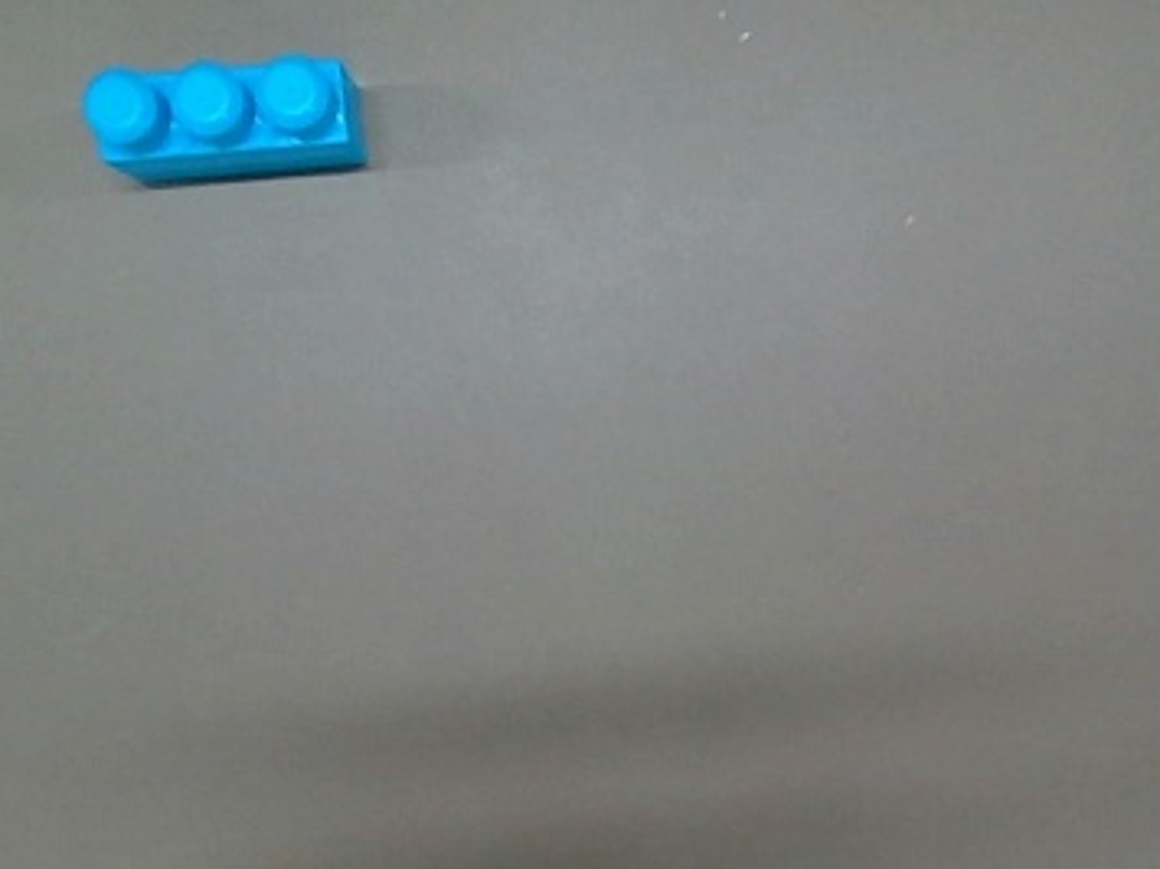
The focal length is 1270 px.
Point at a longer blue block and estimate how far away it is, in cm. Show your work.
Location: (266, 119)
Edges: (93, 129), (361, 110)
Apparent size = sqrt((361 - 93)^2 + (129 - 110)^2) = 269 px
Actual size: about 9.7 cm
Depth = focal length * actual size / apparent size = 1270 * 9.7 / 269 = 45.8 cm
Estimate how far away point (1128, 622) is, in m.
0.558
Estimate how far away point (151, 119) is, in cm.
46.5
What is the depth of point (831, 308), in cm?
53.4
